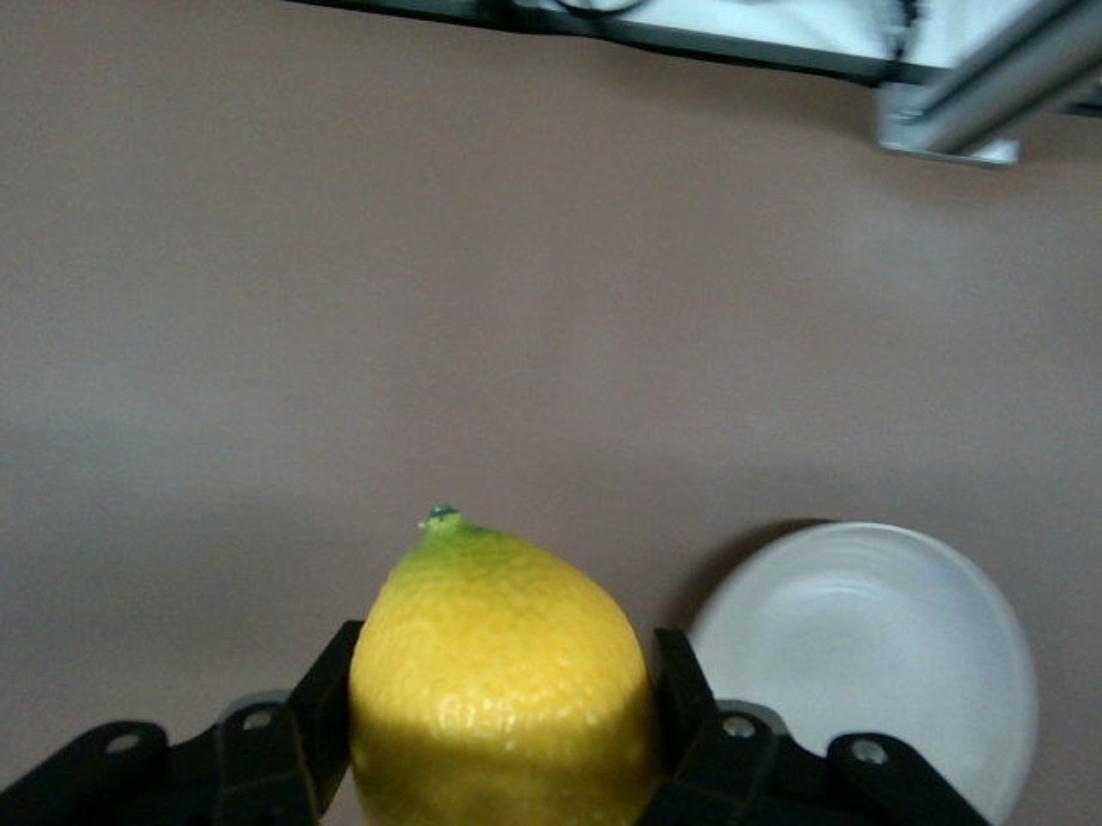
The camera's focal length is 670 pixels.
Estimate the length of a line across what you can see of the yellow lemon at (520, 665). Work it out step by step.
Real size ≈ 5.8 cm
Opposite edges: (348, 665), (646, 665)
Apparent size = 646 - 348 = 298 px
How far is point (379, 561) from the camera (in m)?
0.349
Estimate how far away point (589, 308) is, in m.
0.367
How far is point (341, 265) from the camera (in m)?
0.353
